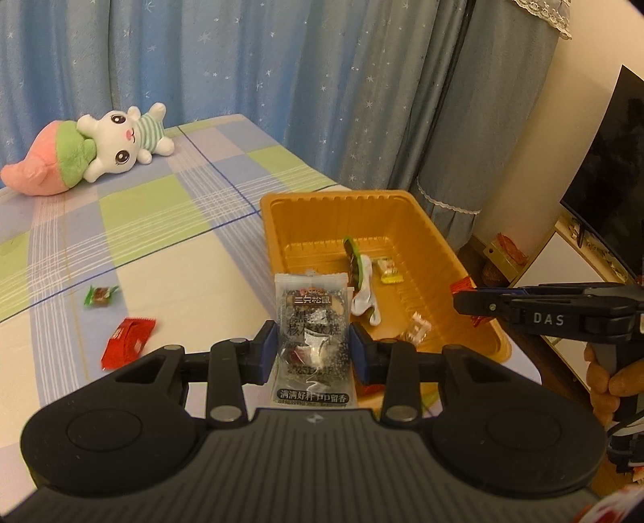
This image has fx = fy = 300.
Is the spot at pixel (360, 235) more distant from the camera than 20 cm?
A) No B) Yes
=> B)
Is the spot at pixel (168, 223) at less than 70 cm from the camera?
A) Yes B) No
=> A)
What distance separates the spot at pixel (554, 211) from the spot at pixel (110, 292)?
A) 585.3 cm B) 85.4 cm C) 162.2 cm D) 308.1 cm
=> C)
